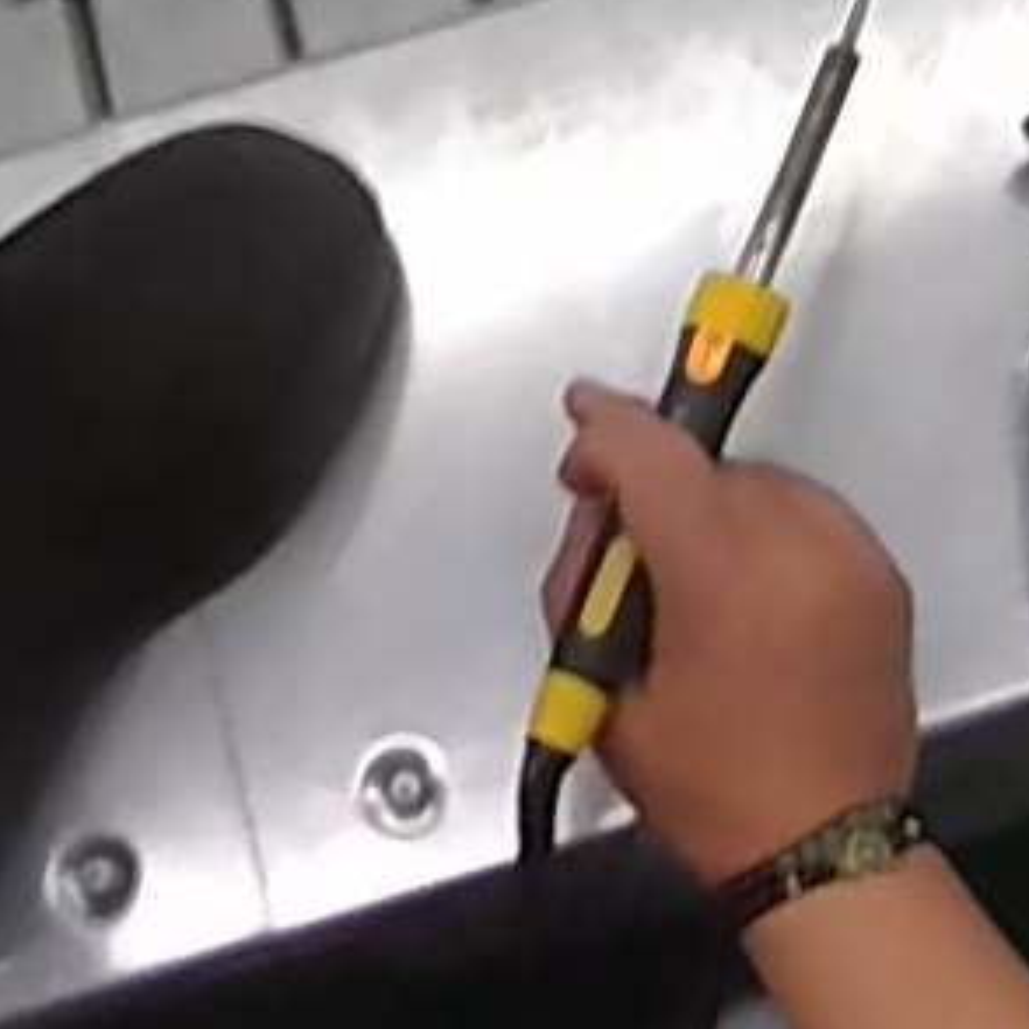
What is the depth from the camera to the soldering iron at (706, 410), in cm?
49.7
